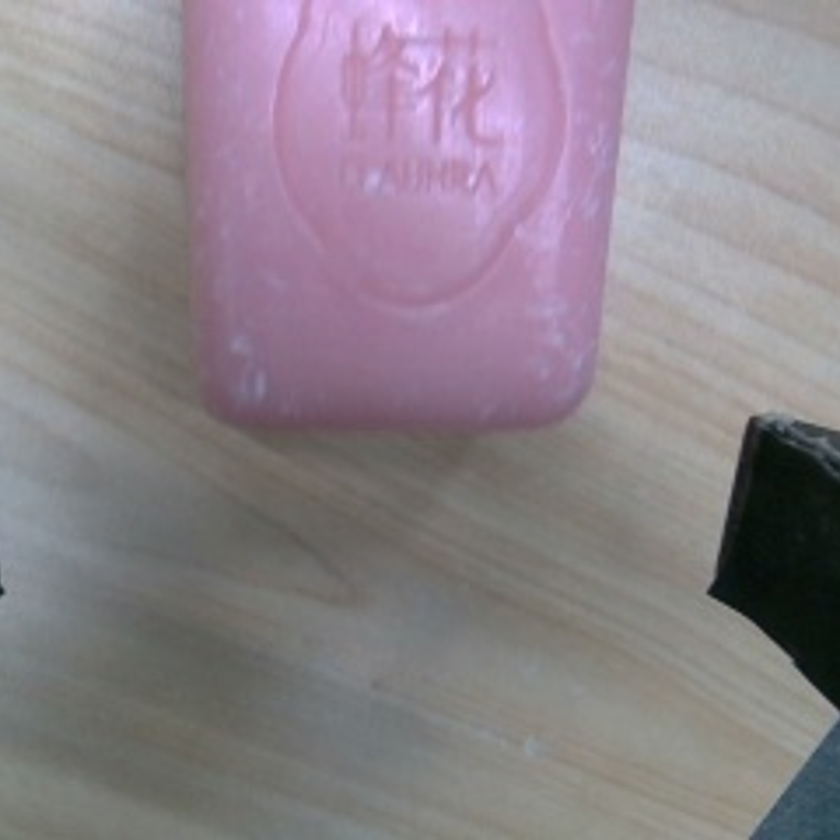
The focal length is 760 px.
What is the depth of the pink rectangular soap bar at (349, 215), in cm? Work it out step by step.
Real span ≈ 4.9 cm
Edge pixels: (194, 215), (610, 215)
Span in the image = 610 − 194 = 416 px
Depth = focal length × real span ÷ span in the image = 760 × 4.9 ÷ 416 = 9.0 cm
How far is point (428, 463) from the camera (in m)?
0.125
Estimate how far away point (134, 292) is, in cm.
11.4
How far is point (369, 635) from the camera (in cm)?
13.2
